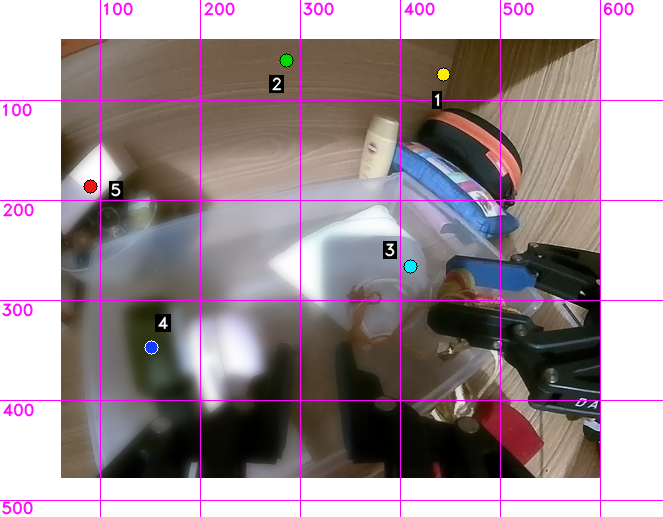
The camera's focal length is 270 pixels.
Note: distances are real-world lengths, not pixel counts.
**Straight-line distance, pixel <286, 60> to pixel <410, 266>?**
My estimate is 23.9 cm.

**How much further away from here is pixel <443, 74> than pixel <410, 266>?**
Estimated 14.6 cm.

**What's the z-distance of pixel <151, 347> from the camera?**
I'd say 11.9 cm.

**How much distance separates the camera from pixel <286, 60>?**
Close to 22.7 cm.

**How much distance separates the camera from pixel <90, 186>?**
That's 13.7 cm.

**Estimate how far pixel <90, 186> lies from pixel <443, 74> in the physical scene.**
Estimated: 46.4 cm.

